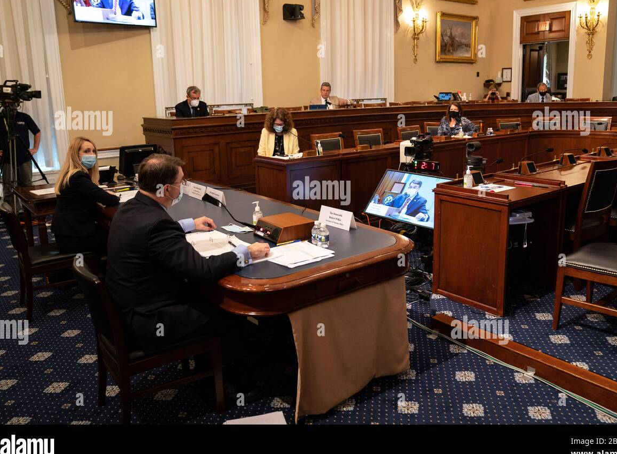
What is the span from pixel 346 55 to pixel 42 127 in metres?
5.50

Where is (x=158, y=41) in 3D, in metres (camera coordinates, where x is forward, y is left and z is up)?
(7.72, 2.22, 2.77)

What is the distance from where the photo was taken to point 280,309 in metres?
2.18

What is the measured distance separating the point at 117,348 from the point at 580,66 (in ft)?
38.1

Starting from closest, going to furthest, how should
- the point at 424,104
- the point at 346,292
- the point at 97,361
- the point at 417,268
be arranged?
the point at 346,292
the point at 97,361
the point at 417,268
the point at 424,104

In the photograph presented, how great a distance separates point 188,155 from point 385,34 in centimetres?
574

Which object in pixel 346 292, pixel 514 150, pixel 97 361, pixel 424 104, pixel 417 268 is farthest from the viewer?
pixel 424 104

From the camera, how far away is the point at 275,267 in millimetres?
2292

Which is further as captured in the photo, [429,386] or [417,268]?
[417,268]

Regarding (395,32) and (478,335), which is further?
(395,32)

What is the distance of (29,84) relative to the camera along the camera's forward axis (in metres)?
6.14

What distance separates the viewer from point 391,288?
260cm

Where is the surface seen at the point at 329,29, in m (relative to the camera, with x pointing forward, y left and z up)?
(9.58, -0.40, 3.67)

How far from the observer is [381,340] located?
265 cm

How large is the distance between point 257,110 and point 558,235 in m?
5.01

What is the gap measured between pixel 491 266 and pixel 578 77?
951 cm

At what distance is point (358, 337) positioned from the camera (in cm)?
252

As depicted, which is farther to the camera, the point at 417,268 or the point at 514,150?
the point at 514,150

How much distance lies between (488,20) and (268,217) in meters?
11.6

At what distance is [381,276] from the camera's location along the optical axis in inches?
98.6

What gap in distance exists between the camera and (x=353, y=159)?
559 centimetres

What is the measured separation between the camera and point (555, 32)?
1113cm

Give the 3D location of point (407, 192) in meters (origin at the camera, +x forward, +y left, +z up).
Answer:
(3.96, -0.76, 0.26)
